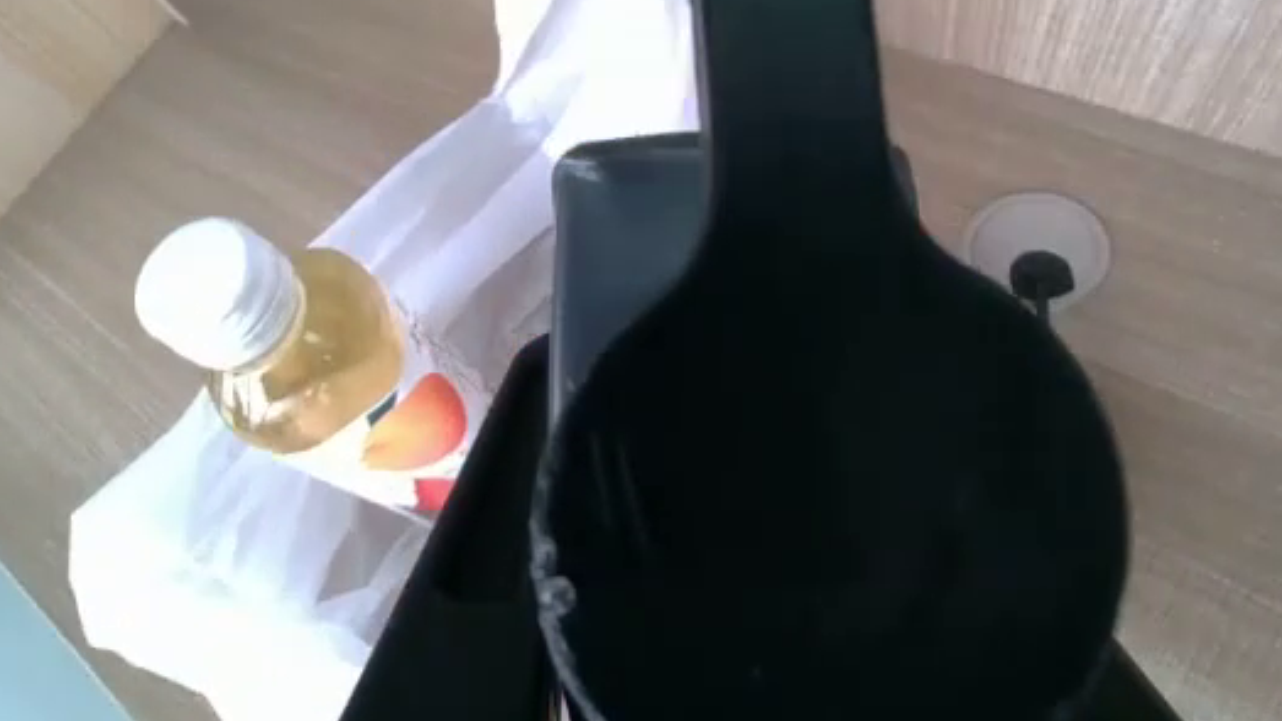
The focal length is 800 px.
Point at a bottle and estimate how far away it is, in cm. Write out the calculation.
Pixel: (339, 388)
Opposite edges: (262, 446), (355, 260)
Size in the image = √((355 - 262)² + (446 - 260)²) = 208 px
Physical size ≈ 6.7 cm
Depth = focal length · physical size / size in the image = 800 · 6.7 / 208 = 25.8 cm
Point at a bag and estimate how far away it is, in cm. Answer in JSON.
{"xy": [258, 599], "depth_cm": 29.9}
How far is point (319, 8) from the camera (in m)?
0.541
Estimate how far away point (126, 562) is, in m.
0.296
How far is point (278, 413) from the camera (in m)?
0.248
